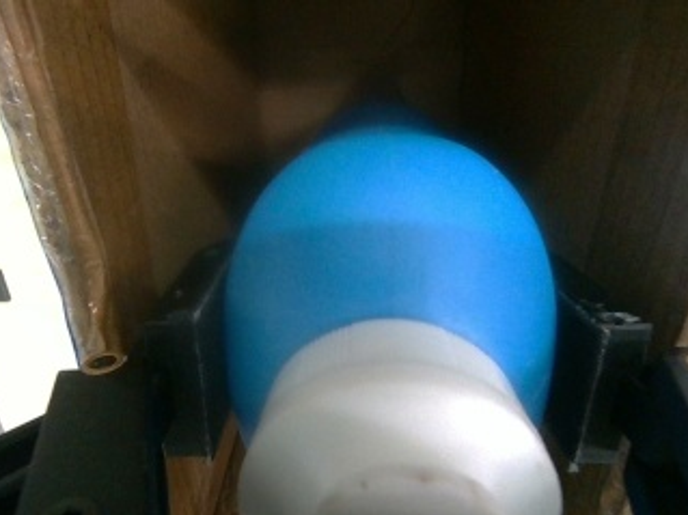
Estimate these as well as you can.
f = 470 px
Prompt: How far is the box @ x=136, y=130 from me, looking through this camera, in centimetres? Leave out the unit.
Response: 8.8

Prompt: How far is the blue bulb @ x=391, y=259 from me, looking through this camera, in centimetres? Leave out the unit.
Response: 7.0

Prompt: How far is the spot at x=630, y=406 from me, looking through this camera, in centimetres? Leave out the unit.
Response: 7.3

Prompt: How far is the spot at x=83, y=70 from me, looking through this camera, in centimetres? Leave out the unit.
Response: 6.9

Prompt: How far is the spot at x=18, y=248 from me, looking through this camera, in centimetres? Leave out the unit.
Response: 26.6

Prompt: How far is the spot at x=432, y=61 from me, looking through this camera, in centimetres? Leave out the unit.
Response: 20.5

